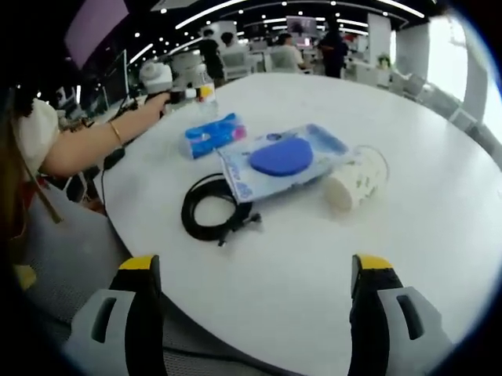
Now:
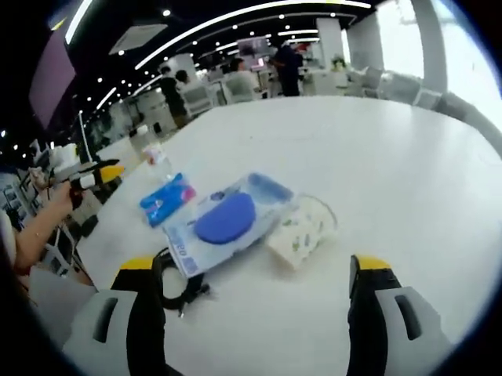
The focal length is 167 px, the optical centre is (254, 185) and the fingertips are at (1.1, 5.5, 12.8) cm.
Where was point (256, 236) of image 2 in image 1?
[313, 176]
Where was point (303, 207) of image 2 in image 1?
[365, 153]
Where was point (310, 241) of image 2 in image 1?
[369, 183]
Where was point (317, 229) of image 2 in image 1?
[374, 176]
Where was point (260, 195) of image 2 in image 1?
[316, 143]
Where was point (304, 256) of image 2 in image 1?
[361, 197]
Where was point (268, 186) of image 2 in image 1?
[325, 138]
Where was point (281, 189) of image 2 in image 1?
[338, 142]
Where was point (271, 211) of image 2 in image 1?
[326, 158]
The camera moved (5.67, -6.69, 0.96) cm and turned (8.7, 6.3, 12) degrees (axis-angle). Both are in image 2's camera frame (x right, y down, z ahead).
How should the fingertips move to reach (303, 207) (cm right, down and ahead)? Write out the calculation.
In image 1: (365, 153)
Lens distortion: too large to triangulate
Depth by eye ≈ 19.3 cm
Right of the camera ≈ 5.9 cm
Down from the camera ≈ 2.6 cm
From the fingertips = (right, down, depth) - fingertips = (5.9, 2.6, 19.3) - (1.1, 5.5, 12.8) = (4.8, -2.9, 6.5) cm
Would the fingertips close on that exact spot? no
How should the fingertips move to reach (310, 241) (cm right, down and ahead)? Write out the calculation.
In image 1: (369, 183)
Lens distortion: too large to triangulate
Depth by eye ≈ 17.4 cm
Right of the camera ≈ 6.4 cm
Down from the camera ≈ 6.4 cm
From the fingertips = (right, down, depth) - fingertips = (6.4, 6.4, 17.4) - (1.1, 5.5, 12.8) = (5.3, 0.9, 4.6) cm
Would the fingertips close on that exact spot? no
